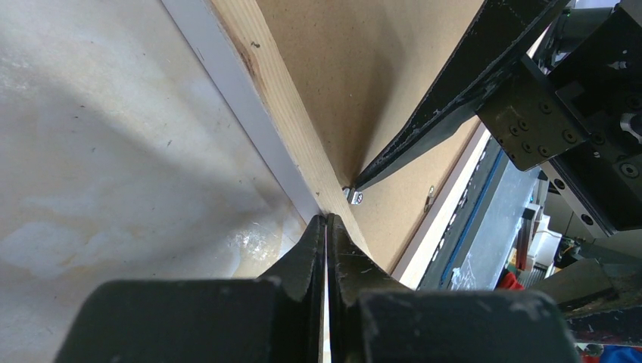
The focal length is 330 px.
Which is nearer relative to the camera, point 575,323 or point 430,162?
point 575,323

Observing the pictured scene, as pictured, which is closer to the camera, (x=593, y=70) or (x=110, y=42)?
(x=110, y=42)

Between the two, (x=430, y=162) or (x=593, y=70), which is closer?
(x=593, y=70)

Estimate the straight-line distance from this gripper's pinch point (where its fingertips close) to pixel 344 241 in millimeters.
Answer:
43

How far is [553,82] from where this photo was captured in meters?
0.142

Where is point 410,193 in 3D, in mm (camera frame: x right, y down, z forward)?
(62, 9, 242)

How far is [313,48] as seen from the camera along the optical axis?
5.19 inches

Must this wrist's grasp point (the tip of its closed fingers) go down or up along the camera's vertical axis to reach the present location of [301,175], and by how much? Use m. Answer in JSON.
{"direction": "up", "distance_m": 0.022}

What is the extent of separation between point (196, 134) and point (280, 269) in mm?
56

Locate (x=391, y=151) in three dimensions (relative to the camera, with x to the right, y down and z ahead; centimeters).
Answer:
(3.1, -1.4, 15.4)

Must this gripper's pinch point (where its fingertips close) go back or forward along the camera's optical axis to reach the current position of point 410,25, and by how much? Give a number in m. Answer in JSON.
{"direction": "forward", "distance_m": 0.036}

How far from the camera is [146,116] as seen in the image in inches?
3.76

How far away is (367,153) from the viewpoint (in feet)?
0.600

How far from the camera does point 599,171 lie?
0.148 meters

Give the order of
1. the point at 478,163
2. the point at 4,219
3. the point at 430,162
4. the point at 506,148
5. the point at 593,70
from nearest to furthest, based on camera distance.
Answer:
the point at 4,219 → the point at 593,70 → the point at 506,148 → the point at 430,162 → the point at 478,163

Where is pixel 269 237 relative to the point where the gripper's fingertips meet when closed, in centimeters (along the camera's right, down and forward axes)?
(-2.6, 0.6, 0.1)

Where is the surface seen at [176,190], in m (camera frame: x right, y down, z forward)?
(-0.050, 0.003, 0.109)

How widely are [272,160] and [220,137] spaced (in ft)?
0.074

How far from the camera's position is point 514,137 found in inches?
6.41

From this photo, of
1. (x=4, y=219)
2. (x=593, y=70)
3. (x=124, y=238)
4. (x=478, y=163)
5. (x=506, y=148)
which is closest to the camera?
(x=4, y=219)

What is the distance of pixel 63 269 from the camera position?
9.0cm

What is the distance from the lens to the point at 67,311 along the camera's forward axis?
0.093 m

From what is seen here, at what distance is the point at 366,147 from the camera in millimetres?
180

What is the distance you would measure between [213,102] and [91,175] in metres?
0.042

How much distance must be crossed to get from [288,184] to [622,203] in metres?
0.150

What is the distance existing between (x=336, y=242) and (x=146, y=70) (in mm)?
76
